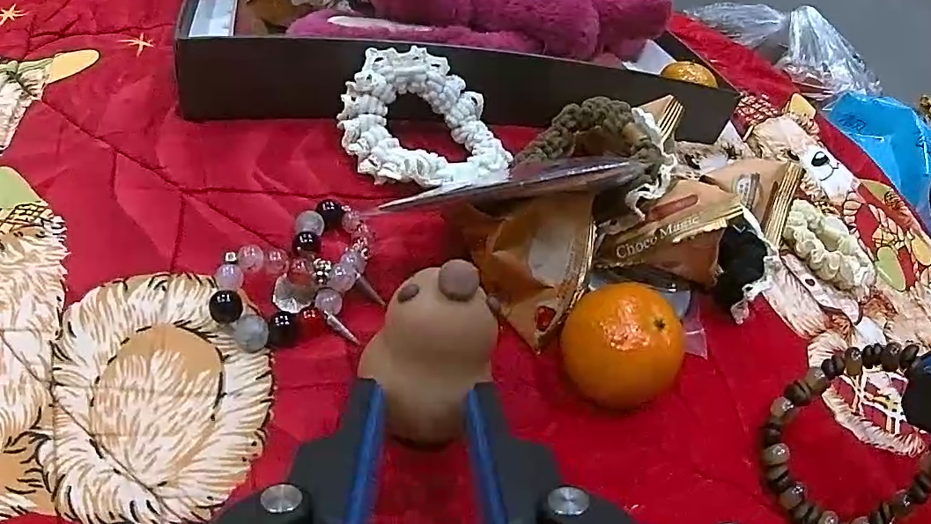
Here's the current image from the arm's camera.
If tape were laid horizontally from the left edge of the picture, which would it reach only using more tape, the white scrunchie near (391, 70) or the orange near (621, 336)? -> The orange.
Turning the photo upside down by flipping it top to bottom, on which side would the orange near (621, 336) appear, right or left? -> Right.
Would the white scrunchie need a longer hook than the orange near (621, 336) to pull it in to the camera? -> Yes.
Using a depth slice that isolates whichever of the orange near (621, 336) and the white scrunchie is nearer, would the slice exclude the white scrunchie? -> Yes.
